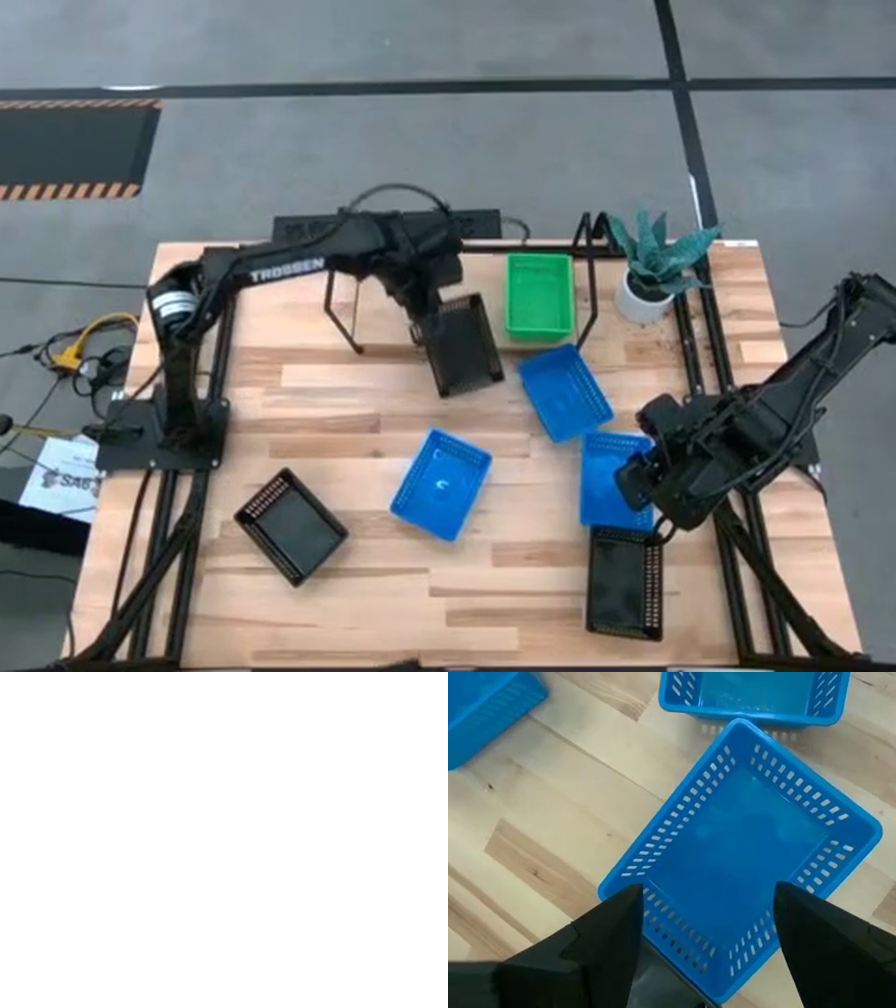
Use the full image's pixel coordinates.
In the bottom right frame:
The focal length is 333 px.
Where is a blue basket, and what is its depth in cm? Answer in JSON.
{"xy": [742, 854], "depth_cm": 26.5}
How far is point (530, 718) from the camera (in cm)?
30.3
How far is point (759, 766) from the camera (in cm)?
24.4
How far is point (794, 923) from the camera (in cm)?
8.9
